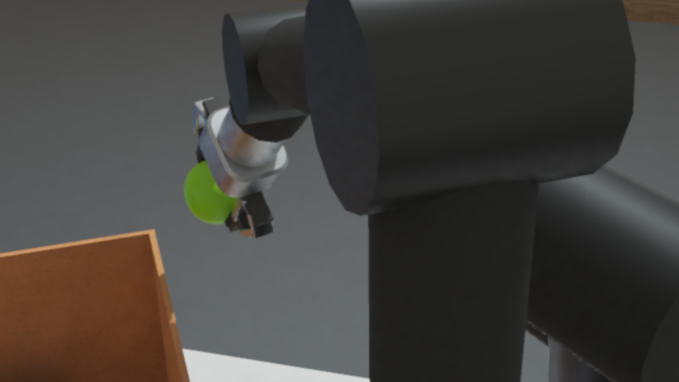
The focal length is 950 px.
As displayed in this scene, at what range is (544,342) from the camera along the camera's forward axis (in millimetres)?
631

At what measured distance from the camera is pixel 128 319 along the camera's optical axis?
1.004m

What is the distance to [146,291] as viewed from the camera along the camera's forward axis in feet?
3.255

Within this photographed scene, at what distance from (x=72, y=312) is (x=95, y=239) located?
0.297 feet

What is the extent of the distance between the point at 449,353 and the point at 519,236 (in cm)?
5.0

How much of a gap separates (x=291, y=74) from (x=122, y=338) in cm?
60.8

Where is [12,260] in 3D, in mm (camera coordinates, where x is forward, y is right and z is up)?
(927, -325, -69)

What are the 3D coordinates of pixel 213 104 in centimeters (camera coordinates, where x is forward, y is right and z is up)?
(83.3, -11.2, 7.6)

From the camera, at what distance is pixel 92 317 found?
989mm

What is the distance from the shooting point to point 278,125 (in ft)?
2.308

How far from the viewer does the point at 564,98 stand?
0.295 metres

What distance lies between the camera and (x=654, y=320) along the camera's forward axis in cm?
46.3

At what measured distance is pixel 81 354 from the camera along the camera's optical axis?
3.311ft

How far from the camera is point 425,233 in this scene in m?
0.321

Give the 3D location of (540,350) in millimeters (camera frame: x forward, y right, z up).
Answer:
(2159, 458, -362)
